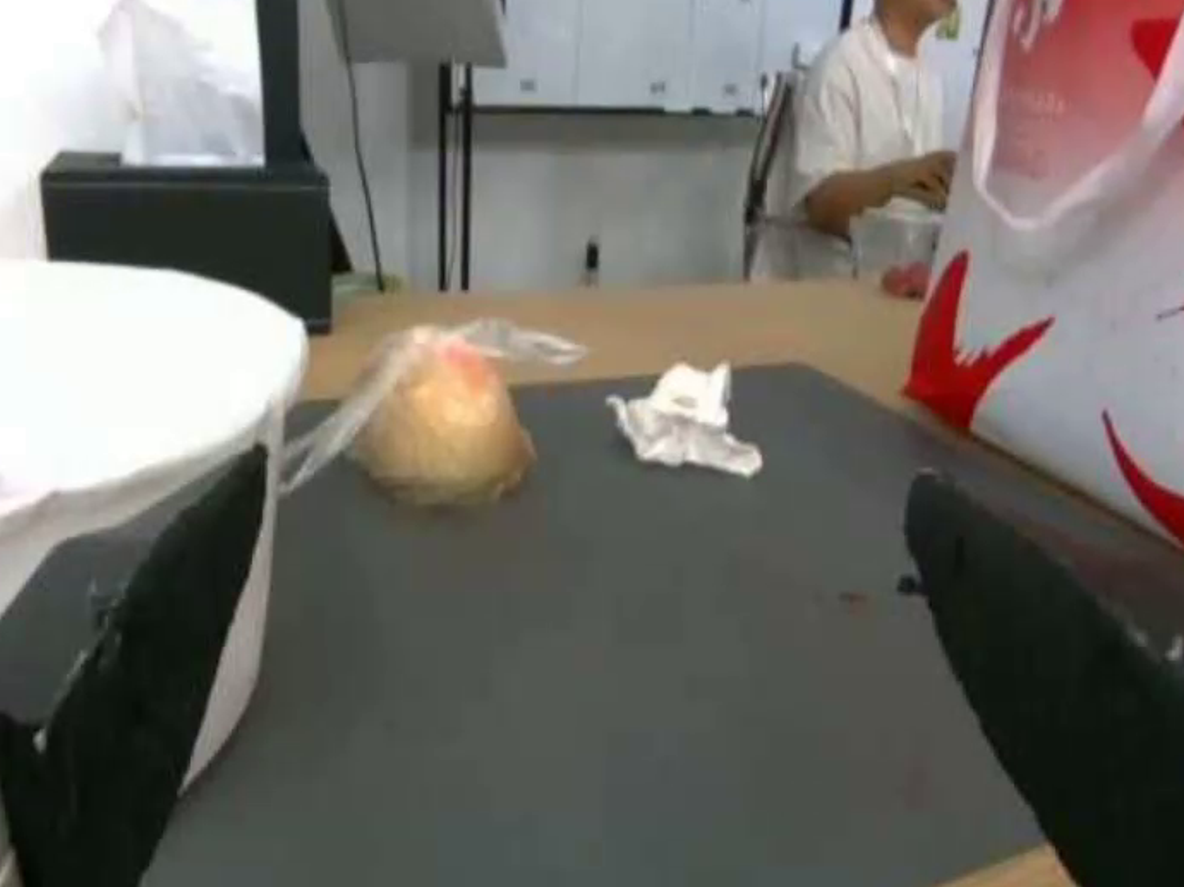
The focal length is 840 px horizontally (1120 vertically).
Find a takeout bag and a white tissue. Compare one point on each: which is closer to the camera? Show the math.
Takeout bag: at (1135, 318), depth ≈ 40.2 cm
White tissue: at (676, 424), depth ≈ 47.4 cm
Compare the depths: 40.2 < 47.4
Closer: takeout bag
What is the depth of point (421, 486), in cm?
41.4
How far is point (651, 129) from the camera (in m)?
3.51
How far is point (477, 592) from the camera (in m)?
0.36
